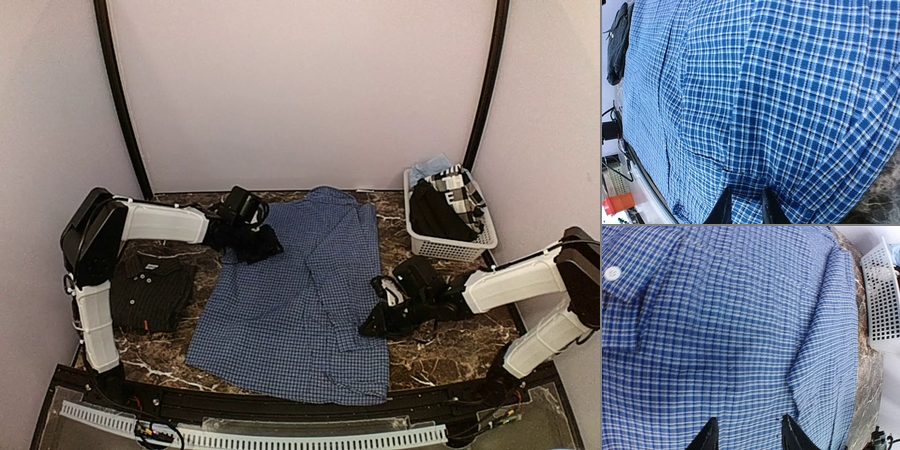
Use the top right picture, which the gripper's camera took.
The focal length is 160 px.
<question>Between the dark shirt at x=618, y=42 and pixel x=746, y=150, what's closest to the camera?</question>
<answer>pixel x=746, y=150</answer>
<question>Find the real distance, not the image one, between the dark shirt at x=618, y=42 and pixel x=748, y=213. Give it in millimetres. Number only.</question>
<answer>478</answer>
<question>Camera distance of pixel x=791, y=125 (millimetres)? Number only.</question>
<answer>81</answer>
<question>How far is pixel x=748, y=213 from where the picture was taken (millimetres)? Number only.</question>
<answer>98</answer>
